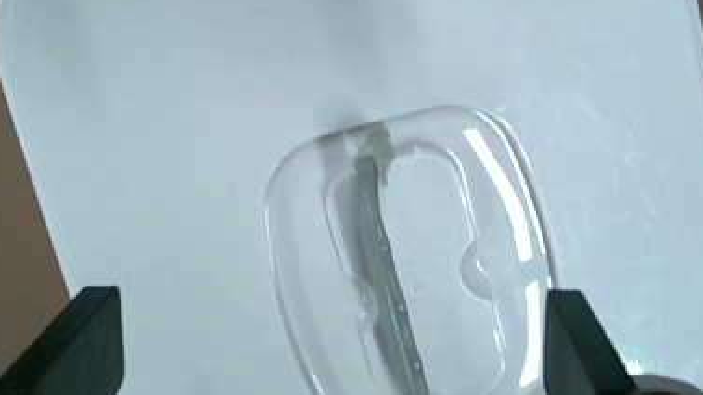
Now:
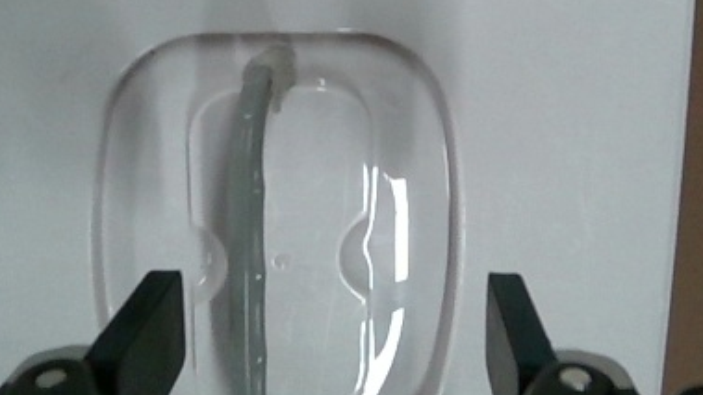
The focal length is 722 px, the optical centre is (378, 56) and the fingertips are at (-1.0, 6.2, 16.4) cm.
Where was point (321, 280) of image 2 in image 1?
[451, 295]
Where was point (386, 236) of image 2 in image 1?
[494, 251]
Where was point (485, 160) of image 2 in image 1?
[555, 176]
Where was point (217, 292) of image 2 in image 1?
[376, 321]
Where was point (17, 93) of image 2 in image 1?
[200, 211]
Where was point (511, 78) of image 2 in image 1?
[559, 109]
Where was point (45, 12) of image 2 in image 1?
[205, 150]
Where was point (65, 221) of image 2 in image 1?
[255, 293]
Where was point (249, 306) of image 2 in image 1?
[399, 328]
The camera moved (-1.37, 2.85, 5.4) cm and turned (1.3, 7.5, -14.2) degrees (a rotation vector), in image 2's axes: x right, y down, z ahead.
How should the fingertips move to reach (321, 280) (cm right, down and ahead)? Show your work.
In image 1: (451, 295)
Lens distortion: small
Corrected for the turn = (451, 295) rotated by (-1.3, -7.5, 14.2) degrees = (294, 312)
Disparity in y = 312 − 280 = 32 px
Pixels from centre = 312 − 56 = 256 px
Depth = (focal length × move down − pixels from centre × move ahead) / disparity = (722 × 2.85 − 256 × 5.4) / 32 = (2057.7 − 1382.4) / 32 = 675.3 / 32 = 21.1 cm
Right of the camera = (x − centre x) × depth / focal length = (321 − 378) × 21.1 / 722 = -1.7 cm
Down from the camera = (y − centre y) × depth / focal length = (280 − 56) × 21.1 / 722 = 6.5 cm
From the fingertips = (right, down, depth) − fingertips = (-1.7, 6.5, 21.1) − (-1.0, 6.2, 16.4) = (-0.7, 0.3, 4.7) cm
Between the fingers? no
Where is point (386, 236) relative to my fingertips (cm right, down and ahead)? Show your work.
In image 1: (494, 251)
Lens distortion: small
Corrected for the turn = (494, 251) rotated by (-1.3, -7.5, 14.2) degrees = (347, 278)
Disparity in y = 278 − 236 = 42 px
Pixels from centre = 278 − 56 = 222 px
Depth = (focal length × move down − pixels from centre × move ahead) / disparity = (722 × 2.85 − 222 × 5.4) / 42 = (2057.7 − 1198.8) / 42 = 858.9 / 42 = 20.4 cm
Right of the camera = (x − centre x) × depth / focal length = (386 − 378) × 20.4 / 722 = 0.2 cm
Down from the camera = (y − centre y) × depth / focal length = (236 − 56) × 20.4 / 722 = 5.1 cm
From the fingertips = (right, down, depth) − fingertips = (0.2, 5.1, 20.4) − (-1.0, 6.2, 16.4) = (1.2, -1.1, 4.0) cm
Between the fingers? no
